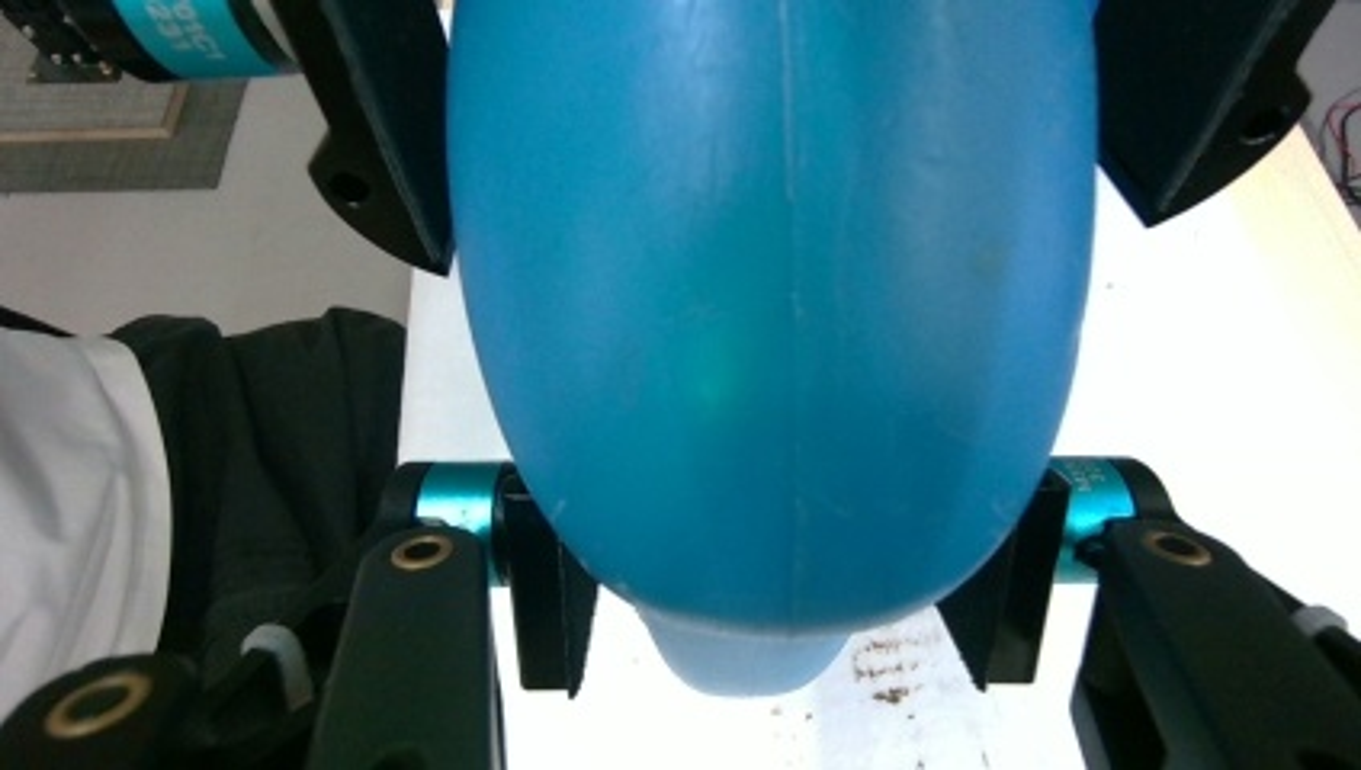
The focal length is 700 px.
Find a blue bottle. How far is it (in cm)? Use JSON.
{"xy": [771, 184], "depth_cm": 4.7}
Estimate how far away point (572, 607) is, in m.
0.08
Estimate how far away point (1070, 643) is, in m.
0.33
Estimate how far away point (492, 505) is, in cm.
7.7
